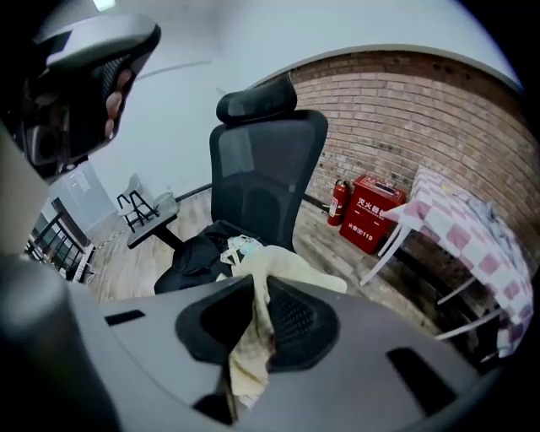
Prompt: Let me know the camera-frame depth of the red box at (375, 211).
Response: 0.686 m.

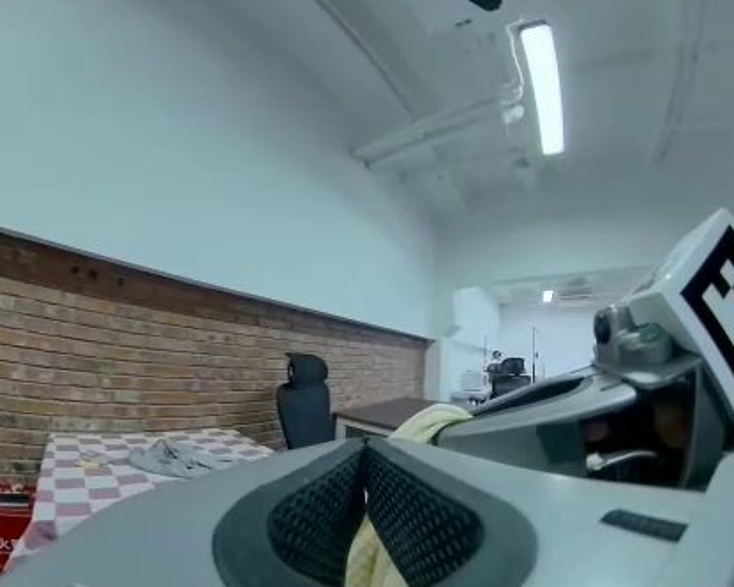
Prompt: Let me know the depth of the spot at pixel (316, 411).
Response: 1.243 m.

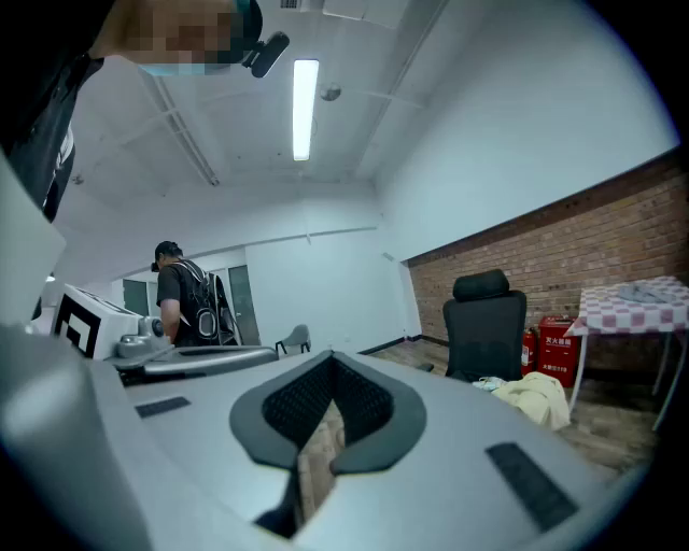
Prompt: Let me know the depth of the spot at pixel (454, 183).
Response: 1.334 m.

